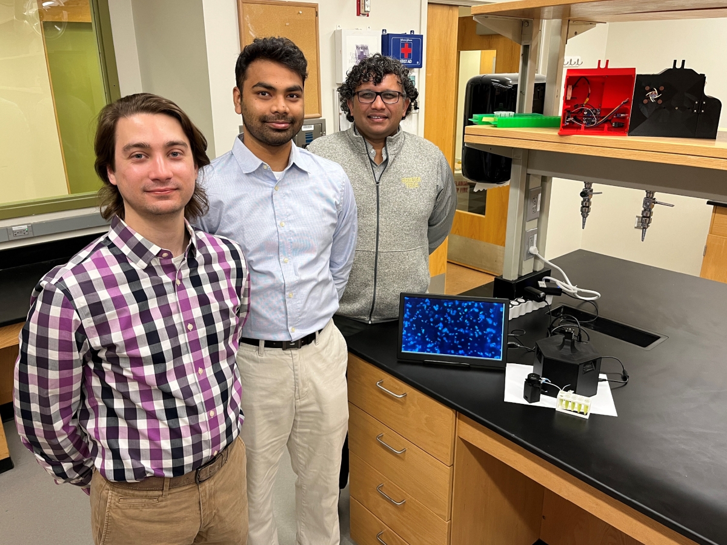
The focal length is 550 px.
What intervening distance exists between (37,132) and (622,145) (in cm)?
270

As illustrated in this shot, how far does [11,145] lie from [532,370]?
104 inches

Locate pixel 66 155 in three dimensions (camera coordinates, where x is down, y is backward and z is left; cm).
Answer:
(-62, -287, 156)

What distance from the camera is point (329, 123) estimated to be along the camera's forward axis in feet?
10.3

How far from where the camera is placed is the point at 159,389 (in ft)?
3.87

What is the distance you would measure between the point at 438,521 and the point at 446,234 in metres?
1.06

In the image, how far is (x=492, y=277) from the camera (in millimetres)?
4746

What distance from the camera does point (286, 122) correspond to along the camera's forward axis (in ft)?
4.86

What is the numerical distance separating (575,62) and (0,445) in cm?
452

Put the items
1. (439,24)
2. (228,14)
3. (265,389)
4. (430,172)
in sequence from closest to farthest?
(265,389) < (430,172) < (228,14) < (439,24)

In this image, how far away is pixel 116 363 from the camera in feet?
3.76

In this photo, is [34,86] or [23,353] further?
[34,86]

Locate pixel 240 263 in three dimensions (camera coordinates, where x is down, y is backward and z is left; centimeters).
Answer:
(-2, -138, 31)

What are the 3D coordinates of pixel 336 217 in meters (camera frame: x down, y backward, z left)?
(-0.17, -1.64, 0.08)

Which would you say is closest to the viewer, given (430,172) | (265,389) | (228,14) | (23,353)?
(23,353)

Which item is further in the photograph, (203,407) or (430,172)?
(430,172)

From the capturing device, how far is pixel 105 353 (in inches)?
44.1

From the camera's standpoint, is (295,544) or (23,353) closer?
(23,353)

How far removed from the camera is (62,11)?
2693mm

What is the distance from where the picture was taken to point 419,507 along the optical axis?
168cm

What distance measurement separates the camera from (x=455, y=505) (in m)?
1.59

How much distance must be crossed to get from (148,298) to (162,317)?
0.05m

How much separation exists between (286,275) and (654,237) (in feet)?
12.9
